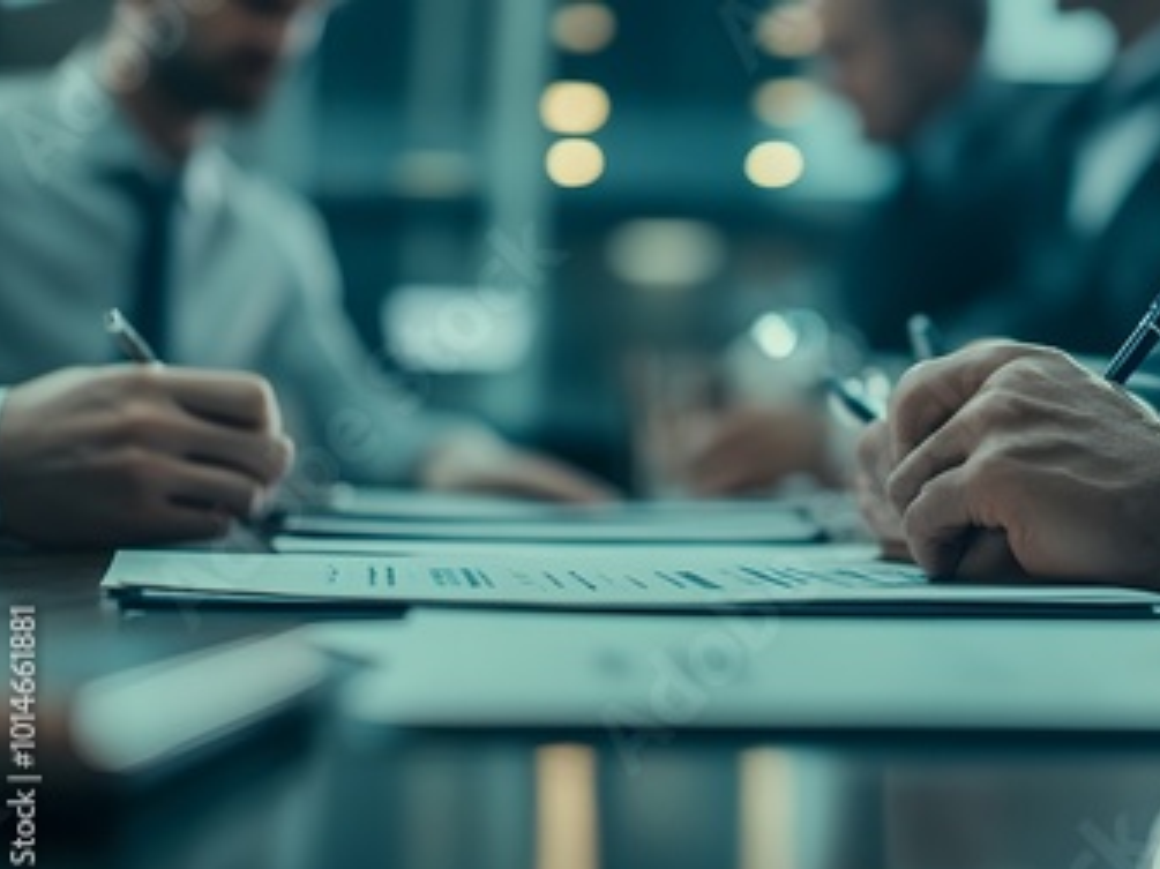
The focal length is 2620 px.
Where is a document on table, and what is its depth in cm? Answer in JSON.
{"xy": [877, 673], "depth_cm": 63.8}
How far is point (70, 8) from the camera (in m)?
1.988
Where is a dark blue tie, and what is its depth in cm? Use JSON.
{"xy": [150, 254], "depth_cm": 183.4}
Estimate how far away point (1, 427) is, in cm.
105.0
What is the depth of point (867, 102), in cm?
265.7
